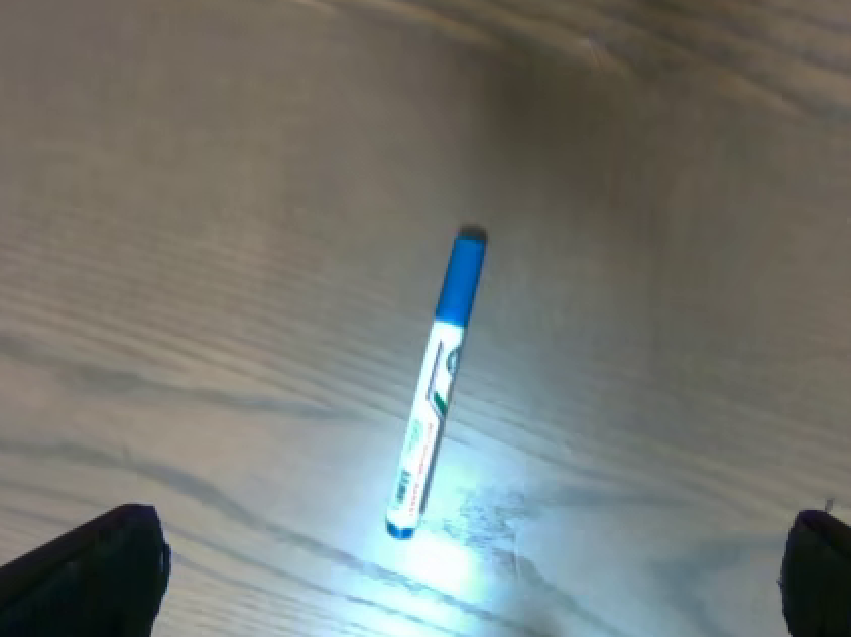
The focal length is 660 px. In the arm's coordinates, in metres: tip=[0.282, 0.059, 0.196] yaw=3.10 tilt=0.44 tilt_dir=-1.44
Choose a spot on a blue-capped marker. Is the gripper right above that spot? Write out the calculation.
Blue-capped marker: at (440, 365)
Spot straight below the gripper: (498, 377)
Error right in the picture ~ -0.025 m
Error up in the picture ~ 0.006 m
Picture right, in the arm's axes = (cos(yaw), sin(yaw)) = (cos(3.10), sin(3.10)) = (-0.999, 0.042)
Picture up, in the arm's axes = (-sin(yaw), cos(yaw)) = (-0.042, -0.999)
Move = error right * picture right + error up * picture up = -0.025 * (-0.999, 0.042) + 0.006 * (-0.042, -0.999) = (0.025, -0.007) m
Target = tip + move = (0.282, 0.059) + (0.025, -0.007) = (0.307, 0.052) m
Length of the move = sqrt(0.025**2 + (-0.007)**2) = 0.026 m
Lined up (within 0.02 m)? 0.026 >= 0.02, so no
